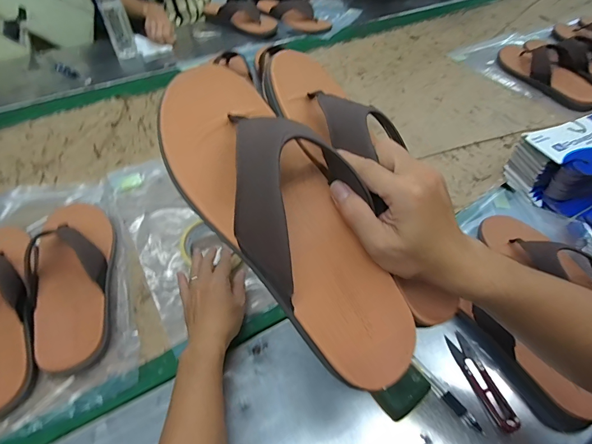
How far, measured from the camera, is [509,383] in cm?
43.0

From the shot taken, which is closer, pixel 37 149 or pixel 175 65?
pixel 37 149

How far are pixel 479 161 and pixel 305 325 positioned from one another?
2.051ft

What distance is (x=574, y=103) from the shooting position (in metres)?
0.826

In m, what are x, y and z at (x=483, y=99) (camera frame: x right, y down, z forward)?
(0.468, -0.305, 0.852)

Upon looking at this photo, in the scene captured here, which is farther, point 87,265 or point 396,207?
point 87,265

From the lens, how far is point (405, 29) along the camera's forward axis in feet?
3.700

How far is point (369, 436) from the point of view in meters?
0.395

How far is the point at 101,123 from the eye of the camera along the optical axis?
784 mm

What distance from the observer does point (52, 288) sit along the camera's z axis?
1.563ft

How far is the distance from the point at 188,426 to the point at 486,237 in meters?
0.495

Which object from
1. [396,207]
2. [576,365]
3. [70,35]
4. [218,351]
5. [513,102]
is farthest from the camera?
[70,35]

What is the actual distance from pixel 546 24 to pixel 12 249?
1.607 metres

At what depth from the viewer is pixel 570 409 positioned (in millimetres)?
383

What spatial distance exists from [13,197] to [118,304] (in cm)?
26.6

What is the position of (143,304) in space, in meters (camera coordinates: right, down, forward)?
(-0.221, 0.119, 0.500)

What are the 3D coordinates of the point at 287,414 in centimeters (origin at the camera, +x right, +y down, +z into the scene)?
(-1.0, 22.5, 40.3)

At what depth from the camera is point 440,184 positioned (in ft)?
0.833

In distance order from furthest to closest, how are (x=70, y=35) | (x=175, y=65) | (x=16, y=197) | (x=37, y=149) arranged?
(x=70, y=35) > (x=175, y=65) > (x=37, y=149) > (x=16, y=197)

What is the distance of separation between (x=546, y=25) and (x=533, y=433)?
1315mm

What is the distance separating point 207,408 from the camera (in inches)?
13.11

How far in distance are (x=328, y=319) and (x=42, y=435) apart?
37.9 cm

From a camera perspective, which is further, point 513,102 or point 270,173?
point 513,102
